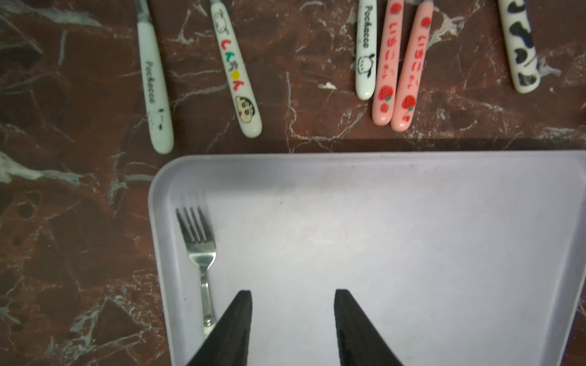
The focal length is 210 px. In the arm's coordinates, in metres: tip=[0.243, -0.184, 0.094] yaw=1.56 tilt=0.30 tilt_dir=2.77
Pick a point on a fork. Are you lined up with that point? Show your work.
Fork: at (198, 238)
Going straight down, the gripper lands at: (282, 228)
Error right in the image ≈ -0.067 m
Error up in the image ≈ -0.004 m
Image right, in the arm's axes = (cos(yaw), sin(yaw)) = (cos(1.56), sin(1.56)) = (0.011, 1.000)
Image up, in the arm's axes = (-sin(yaw), cos(yaw)) = (-1.000, 0.011)
Move = error right × image right + error up × image up = -0.067 × (0.011, 1.000) + (-0.004) × (-1.000, 0.011) = (0.003, -0.067) m
New position = tip + move = (0.243, -0.184) + (0.003, -0.067) = (0.246, -0.251) m
Length of the move = √(0.003² + (-0.067)²) = 0.067 m
Lined up (within 0.02 m)? 0.067 ≥ 0.02, so no
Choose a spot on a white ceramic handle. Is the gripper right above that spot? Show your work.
White ceramic handle: at (239, 81)
Going straight down, the gripper lands at: (282, 228)
Error right in the image ≈ -0.028 m
Error up in the image ≈ 0.105 m
Image right, in the arm's axes = (cos(yaw), sin(yaw)) = (cos(1.56), sin(1.56)) = (0.011, 1.000)
Image up, in the arm's axes = (-sin(yaw), cos(yaw)) = (-1.000, 0.011)
Move = error right × image right + error up × image up = -0.028 × (0.011, 1.000) + 0.105 × (-1.000, 0.011) = (-0.105, -0.027) m
New position = tip + move = (0.243, -0.184) + (-0.105, -0.027) = (0.138, -0.211) m
Length of the move = √((-0.105)² + (-0.027)²) = 0.108 m
Lined up (within 0.02 m)? 0.108 ≥ 0.02, so no
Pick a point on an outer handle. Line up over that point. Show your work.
Outer handle: at (153, 77)
Going straight down, the gripper lands at: (282, 228)
Error right in the image ≈ -0.084 m
Error up in the image ≈ 0.107 m
Image right, in the arm's axes = (cos(yaw), sin(yaw)) = (cos(1.56), sin(1.56)) = (0.011, 1.000)
Image up, in the arm's axes = (-sin(yaw), cos(yaw)) = (-1.000, 0.011)
Move = error right × image right + error up × image up = -0.084 × (0.011, 1.000) + 0.107 × (-1.000, 0.011) = (-0.108, -0.083) m
New position = tip + move = (0.243, -0.184) + (-0.108, -0.083) = (0.135, -0.267) m
Length of the move = √((-0.108)² + (-0.083)²) = 0.136 m
Lined up before the move (within 0.02 m)? 0.136 ≥ 0.02, so no
